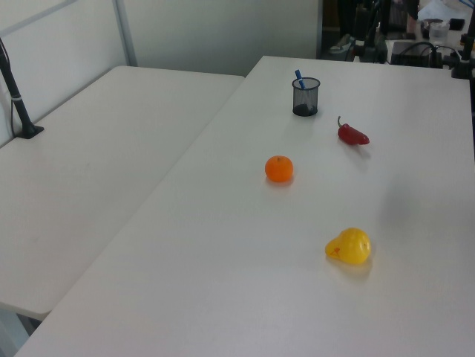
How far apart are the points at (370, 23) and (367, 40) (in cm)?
9.0
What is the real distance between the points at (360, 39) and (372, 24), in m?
0.040
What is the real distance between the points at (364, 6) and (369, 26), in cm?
4.3
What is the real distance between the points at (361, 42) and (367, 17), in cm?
5.9
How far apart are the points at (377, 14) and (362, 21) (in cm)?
5.2
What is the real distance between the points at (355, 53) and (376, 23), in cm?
10.3
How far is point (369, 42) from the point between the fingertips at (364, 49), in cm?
4.4
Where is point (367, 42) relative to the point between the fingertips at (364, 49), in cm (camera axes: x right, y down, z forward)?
1.7, -2.6, 3.0
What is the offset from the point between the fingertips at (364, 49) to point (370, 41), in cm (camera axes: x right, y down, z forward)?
2.3, -2.7, 2.6
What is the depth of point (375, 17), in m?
0.958
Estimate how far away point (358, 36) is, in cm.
94.7
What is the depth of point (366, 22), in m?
0.929
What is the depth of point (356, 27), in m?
0.942
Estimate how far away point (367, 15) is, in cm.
92.2
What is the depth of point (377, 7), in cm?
97.7
